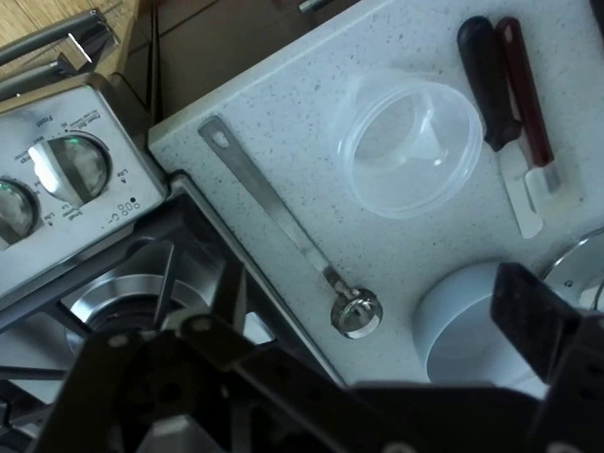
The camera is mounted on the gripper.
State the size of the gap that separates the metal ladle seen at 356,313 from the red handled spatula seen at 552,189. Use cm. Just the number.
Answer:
19.5
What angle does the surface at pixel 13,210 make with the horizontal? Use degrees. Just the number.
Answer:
35
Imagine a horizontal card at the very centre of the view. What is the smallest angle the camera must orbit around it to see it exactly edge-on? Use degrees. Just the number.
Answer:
53
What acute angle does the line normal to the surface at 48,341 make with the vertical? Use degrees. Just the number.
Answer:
7
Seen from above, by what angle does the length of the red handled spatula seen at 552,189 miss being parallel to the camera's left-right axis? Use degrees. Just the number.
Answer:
56
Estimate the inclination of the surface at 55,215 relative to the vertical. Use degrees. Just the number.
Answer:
70
